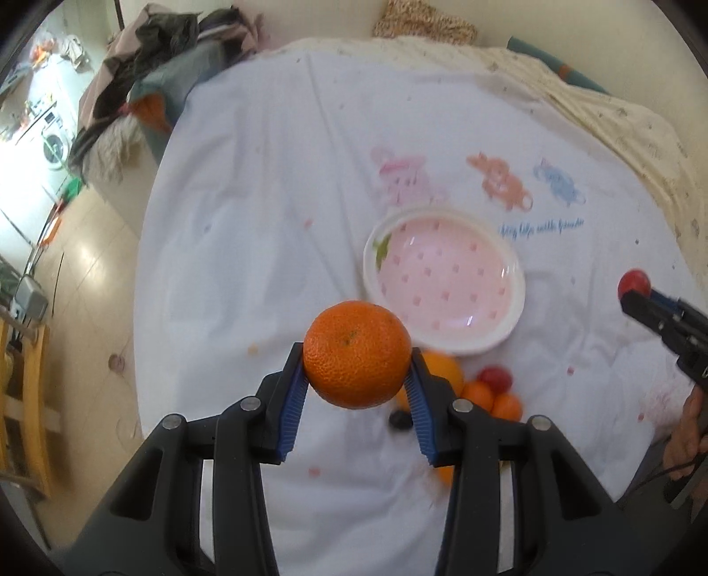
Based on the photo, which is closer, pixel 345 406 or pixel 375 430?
pixel 345 406

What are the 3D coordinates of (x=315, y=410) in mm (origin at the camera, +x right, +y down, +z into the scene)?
(-35, 111, 218)

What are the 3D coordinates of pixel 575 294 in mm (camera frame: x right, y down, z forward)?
(313, 15, 295)

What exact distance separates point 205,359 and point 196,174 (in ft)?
0.870

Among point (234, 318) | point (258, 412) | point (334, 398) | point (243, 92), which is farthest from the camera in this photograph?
point (243, 92)

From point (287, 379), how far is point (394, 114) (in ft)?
1.778

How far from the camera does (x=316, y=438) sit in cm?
20.4

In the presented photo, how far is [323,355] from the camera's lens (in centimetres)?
9.6

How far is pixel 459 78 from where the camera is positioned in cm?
61.8

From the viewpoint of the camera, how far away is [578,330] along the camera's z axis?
0.896 ft

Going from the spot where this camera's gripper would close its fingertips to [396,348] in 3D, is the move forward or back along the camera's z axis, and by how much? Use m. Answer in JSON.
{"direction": "back", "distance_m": 0.032}

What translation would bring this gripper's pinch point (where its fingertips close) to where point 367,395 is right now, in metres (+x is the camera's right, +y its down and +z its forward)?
(0.005, 0.005, -0.039)

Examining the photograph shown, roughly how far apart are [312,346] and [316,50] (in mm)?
888

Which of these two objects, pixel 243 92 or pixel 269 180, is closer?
pixel 269 180

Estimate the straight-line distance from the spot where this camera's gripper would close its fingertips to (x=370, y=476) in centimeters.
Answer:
15.0

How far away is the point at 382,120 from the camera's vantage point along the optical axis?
1.495 ft

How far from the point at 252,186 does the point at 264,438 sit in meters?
0.361

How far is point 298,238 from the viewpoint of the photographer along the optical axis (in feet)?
1.035

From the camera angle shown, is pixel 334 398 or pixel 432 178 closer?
pixel 334 398

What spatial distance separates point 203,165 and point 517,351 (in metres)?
0.485

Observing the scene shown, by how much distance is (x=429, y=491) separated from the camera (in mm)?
191

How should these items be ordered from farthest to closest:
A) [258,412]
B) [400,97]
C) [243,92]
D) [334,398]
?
1. [400,97]
2. [243,92]
3. [334,398]
4. [258,412]

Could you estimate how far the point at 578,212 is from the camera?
37.1 centimetres

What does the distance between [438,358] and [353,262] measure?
144mm

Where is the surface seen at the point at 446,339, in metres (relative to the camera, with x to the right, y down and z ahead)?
(0.094, 0.057, 0.267)

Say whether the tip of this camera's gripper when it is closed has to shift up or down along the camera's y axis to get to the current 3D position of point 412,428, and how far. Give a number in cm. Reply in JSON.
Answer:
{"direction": "down", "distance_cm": 10.1}

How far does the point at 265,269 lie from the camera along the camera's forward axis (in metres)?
0.285
